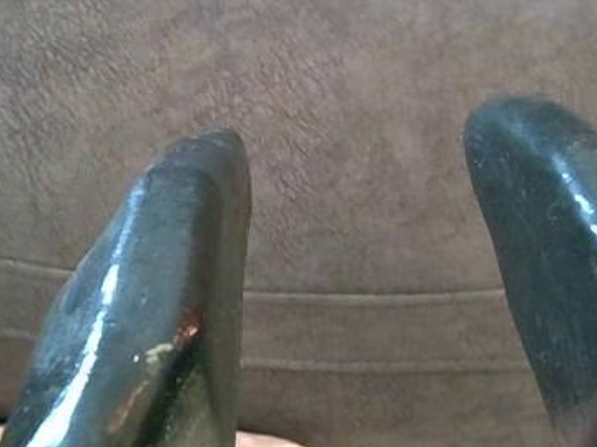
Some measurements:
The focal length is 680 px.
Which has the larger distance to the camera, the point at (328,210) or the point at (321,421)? The point at (321,421).
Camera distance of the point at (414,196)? 26 centimeters.
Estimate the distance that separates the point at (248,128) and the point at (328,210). 5 centimeters.
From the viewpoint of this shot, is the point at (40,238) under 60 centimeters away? Yes.
